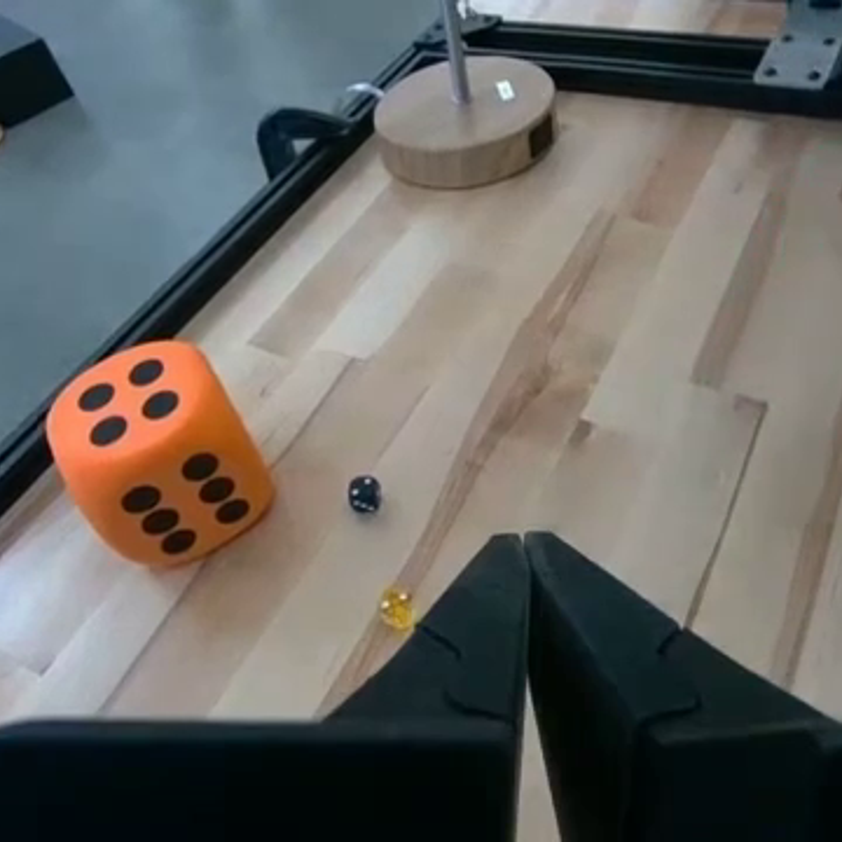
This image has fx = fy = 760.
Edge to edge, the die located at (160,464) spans 0.079 m.
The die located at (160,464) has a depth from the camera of 0.332 m.
